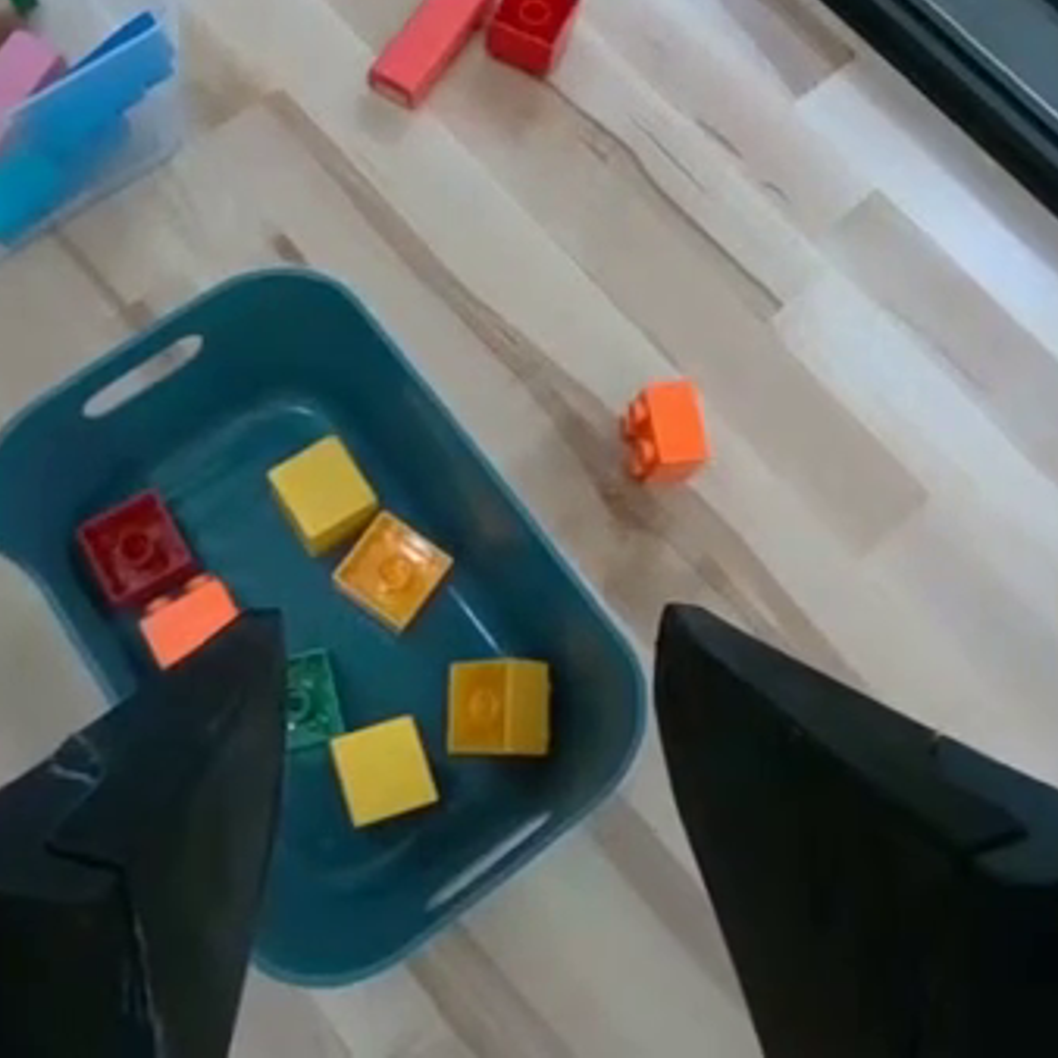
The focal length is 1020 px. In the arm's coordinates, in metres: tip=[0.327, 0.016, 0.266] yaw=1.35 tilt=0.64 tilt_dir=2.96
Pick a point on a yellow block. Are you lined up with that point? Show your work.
Yellow block: pixel (380, 755)
Going straight down, the gripper lands at: (446, 743)
Offset right in the picture ~ -0.022 m
Offset up in the picture ~ -0.005 m
Picture right, in the arm's axes = (cos(yaw), sin(yaw)) = (cos(1.35), sin(1.35)) = (0.219, 0.976)
Picture up, in the arm's axes = (-sin(yaw), cos(yaw)) = (-0.976, 0.219)
Move = offset right * picture right + offset up * picture up = -0.022 * (0.219, 0.976) + (-0.005) * (-0.976, 0.219) = (0.000, -0.023) m
New position = tip + move = (0.327, 0.016) + (0.000, -0.023) = (0.327, -0.007) m
Length of the move = sqrt(0.000**2 + (-0.023)**2) = 0.023 m
Lined up (within 0.02 m)? 0.023 >= 0.02, so no
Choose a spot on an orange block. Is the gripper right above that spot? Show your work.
Orange block: pixel (665, 433)
Going straight down, the gripper lands at: (446, 743)
Offset right in the picture ~ 0.083 m
Offset up in the picture ~ 0.113 m
Picture right, in the arm's axes = (cos(yaw), sin(yaw)) = (cos(1.35), sin(1.35)) = (0.219, 0.976)
Picture up, in the arm's axes = (-sin(yaw), cos(yaw)) = (-0.976, 0.219)
Move = offset right * picture right + offset up * picture up = 0.083 * (0.219, 0.976) + 0.113 * (-0.976, 0.219) = (-0.092, 0.106) m
New position = tip + move = (0.327, 0.016) + (-0.092, 0.106) = (0.235, 0.122) m
Length of the move = sqrt((-0.092)**2 + 0.106**2) = 0.140 m
Lined up (within 0.02 m)? 0.140 >= 0.02, so no
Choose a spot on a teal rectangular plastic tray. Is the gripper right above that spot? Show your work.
Teal rectangular plastic tray: pixel (267, 367)
Going straight down, the gripper lands at: (446, 743)
Offset right in the picture ~ -0.067 m
Offset up in the picture ~ 0.139 m
Picture right, in the arm's axes = (cos(yaw), sin(yaw)) = (cos(1.35), sin(1.35)) = (0.219, 0.976)
Picture up, in the arm's axes = (-sin(yaw), cos(yaw)) = (-0.976, 0.219)
Move = offset right * picture right + offset up * picture up = -0.067 * (0.219, 0.976) + 0.139 * (-0.976, 0.219) = (-0.150, -0.035) m
New position = tip + move = (0.327, 0.016) + (-0.150, -0.035) = (0.177, -0.019) m
Length of the move = sqrt((-0.150)**2 + (-0.035)**2) = 0.154 m
Lined up (within 0.02 m)? 0.154 >= 0.02, so no
